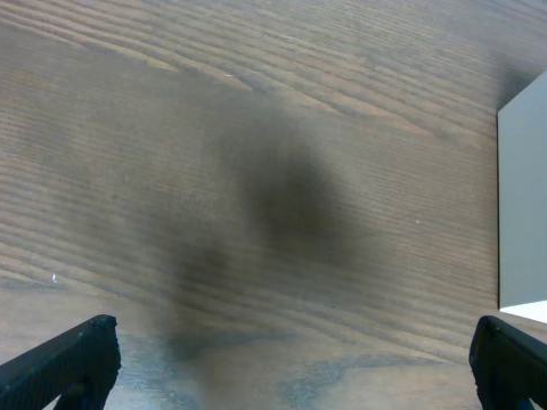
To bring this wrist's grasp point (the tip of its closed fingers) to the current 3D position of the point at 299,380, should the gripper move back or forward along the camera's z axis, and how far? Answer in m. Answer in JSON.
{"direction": "forward", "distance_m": 0.134}

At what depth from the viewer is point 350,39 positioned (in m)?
0.343

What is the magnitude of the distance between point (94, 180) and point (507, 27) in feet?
1.411

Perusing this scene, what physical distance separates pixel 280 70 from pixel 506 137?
0.676 feet

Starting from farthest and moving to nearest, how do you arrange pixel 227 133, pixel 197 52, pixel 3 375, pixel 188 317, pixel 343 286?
pixel 197 52, pixel 227 133, pixel 343 286, pixel 188 317, pixel 3 375

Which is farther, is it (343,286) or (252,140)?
(252,140)

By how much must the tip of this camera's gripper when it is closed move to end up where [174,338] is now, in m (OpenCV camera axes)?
(-0.064, 0.048, 0.134)

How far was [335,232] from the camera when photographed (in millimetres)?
269

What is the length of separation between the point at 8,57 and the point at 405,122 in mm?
318

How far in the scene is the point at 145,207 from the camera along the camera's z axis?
258mm

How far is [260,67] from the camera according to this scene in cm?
31.6

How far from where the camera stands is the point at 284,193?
0.276 metres

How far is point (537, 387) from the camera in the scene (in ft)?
0.234

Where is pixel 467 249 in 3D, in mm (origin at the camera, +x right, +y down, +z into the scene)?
(150, 35, 278)

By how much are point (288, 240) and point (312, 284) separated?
0.113 feet

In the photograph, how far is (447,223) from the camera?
284 mm

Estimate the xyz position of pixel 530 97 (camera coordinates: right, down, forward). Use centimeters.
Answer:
(21.2, -8.9, 29.4)

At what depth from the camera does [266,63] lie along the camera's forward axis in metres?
0.319

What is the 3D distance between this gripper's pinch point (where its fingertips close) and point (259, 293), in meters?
0.153

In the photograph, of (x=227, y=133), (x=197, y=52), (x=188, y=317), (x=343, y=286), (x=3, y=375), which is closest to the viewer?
(x=3, y=375)

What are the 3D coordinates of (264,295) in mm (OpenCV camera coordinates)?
(-5, 60, 246)

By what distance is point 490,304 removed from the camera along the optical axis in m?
0.265

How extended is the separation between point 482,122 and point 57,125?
0.351m

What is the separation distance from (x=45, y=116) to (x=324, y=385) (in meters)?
0.268

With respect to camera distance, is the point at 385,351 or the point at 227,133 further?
the point at 227,133

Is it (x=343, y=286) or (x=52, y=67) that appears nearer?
(x=343, y=286)

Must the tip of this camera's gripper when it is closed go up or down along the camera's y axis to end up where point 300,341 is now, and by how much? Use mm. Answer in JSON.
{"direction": "down", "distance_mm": 54}
